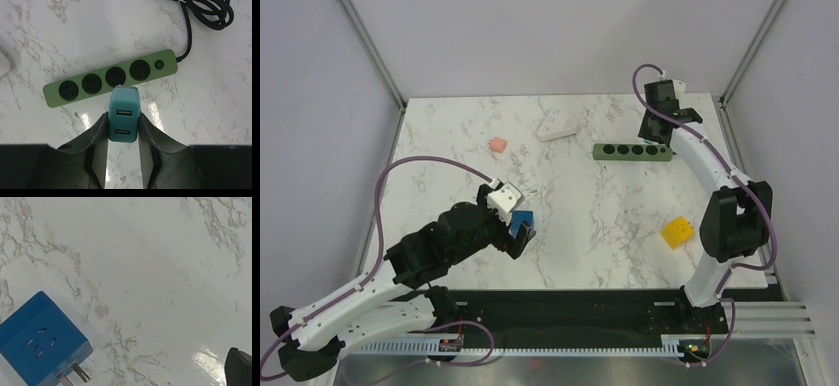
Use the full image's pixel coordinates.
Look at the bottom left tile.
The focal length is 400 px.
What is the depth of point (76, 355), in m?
0.332
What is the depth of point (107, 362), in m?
0.371
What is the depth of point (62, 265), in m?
0.397
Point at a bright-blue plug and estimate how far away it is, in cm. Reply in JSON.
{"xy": [41, 342], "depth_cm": 31.7}
